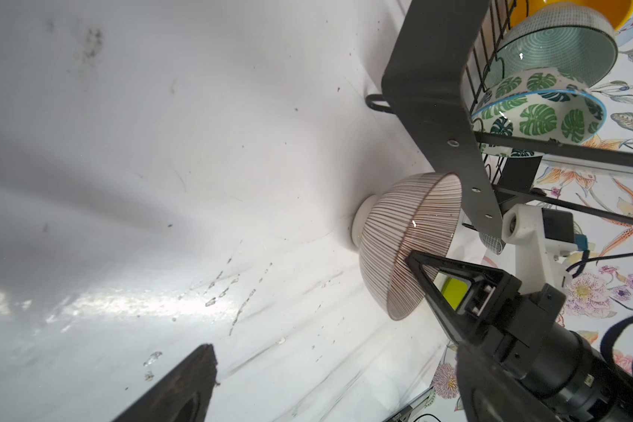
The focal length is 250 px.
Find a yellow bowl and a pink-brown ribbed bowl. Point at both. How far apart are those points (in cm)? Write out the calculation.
Yellow bowl: at (617, 16), depth: about 25.4 cm
Pink-brown ribbed bowl: at (401, 233), depth: about 15.6 cm
Offset in the image plane: about 31.5 cm
Depth offset = 25.4 - 15.6 = 9.8 cm
Straight-line distance = sqrt(offset in the image plane^2 + depth offset^2) = sqrt(31.5^2 + 9.8^2) = 33.0 cm
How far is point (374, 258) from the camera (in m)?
0.17
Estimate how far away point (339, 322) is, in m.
0.25
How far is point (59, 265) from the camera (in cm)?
9.3
